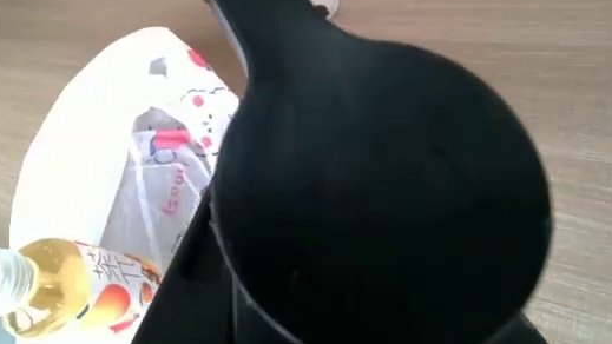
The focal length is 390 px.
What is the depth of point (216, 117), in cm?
37.7
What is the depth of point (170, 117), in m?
0.448
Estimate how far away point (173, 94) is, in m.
0.377
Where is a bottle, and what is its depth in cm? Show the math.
Position in the image: (58, 284)
Edge pixels: (52, 238), (57, 330)
Apparent size = sqrt((57 - 52)^2 + (330 - 238)^2) = 92 px
Physical size ≈ 6.4 cm
Depth = focal length * physical size / apparent size = 390 * 6.4 / 92 = 27.1 cm
